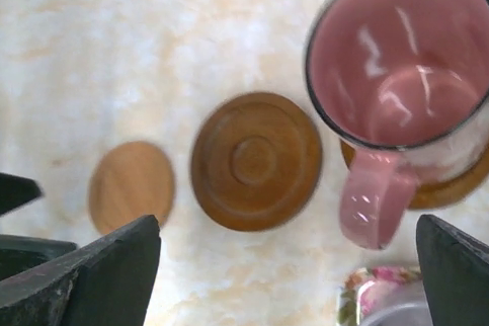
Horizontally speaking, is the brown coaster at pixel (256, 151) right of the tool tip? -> no
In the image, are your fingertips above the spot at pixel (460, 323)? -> yes
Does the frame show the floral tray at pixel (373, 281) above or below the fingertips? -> below
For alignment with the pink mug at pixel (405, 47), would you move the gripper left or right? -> right
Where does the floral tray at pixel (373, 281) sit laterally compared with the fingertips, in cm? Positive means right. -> 5.3
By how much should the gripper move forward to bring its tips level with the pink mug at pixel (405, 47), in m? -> 0.147
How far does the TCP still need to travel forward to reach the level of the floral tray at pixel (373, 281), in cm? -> 4.8
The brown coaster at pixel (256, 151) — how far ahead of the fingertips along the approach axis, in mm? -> 147
